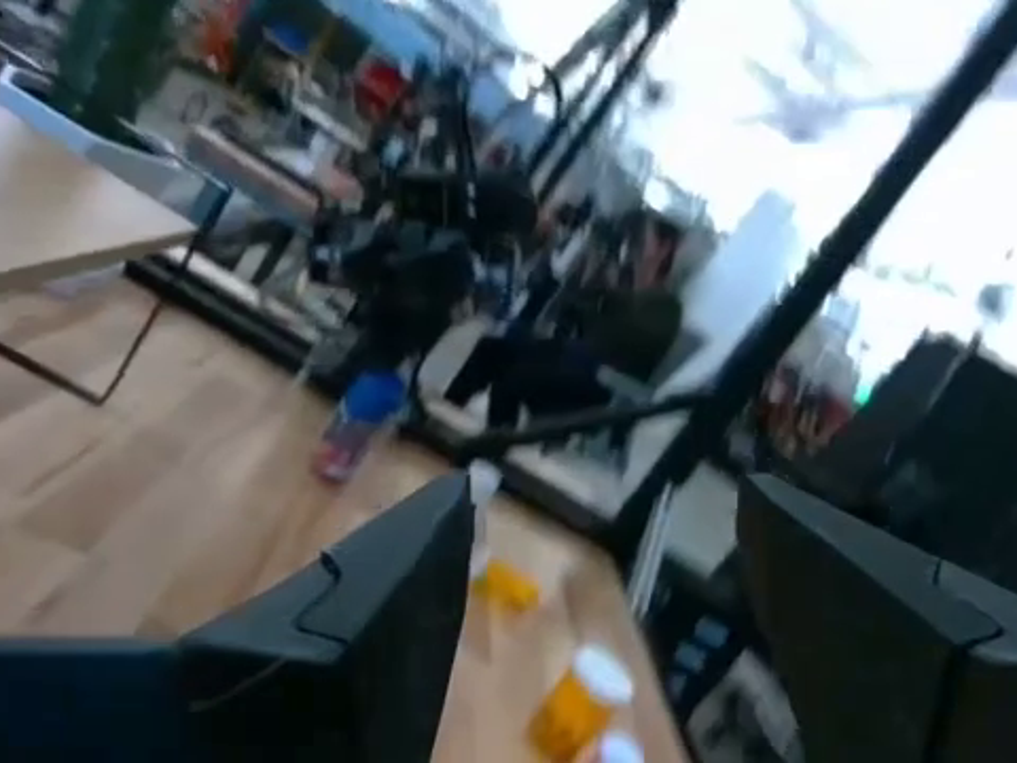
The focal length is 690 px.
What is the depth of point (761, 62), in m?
3.474
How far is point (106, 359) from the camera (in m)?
0.529
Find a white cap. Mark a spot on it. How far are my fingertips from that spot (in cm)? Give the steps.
Where the fingertips would meet: at (618, 507), depth: about 11.0 cm
White cap: at (600, 670), depth: about 45.3 cm
Ahead = object depth - fingertip depth = 45.3 - 11.0 = 34.3 cm
Right of the fingertips: about 2.0 cm
Down from the fingertips: about 16.9 cm
Straight-line distance = sqrt(ahead^2 + right^2 + down^2) = sqrt(34.3^2 + 2.0^2 + 16.9^2) = 38.3 cm
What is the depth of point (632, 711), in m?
0.561
